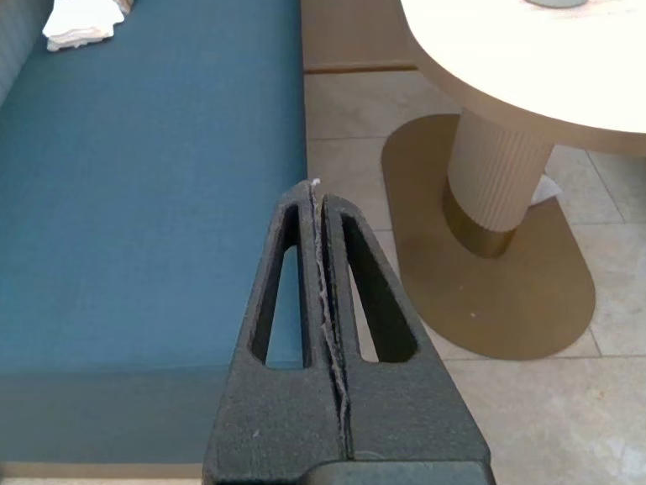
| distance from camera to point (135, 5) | 1.067 m. |
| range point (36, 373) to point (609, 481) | 0.917 m. |
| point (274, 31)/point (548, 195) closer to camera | Point (274, 31). |
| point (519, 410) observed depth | 1.037 m. |
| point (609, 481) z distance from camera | 0.965 m. |
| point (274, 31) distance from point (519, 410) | 0.825 m. |
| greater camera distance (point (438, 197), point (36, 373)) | Point (438, 197). |
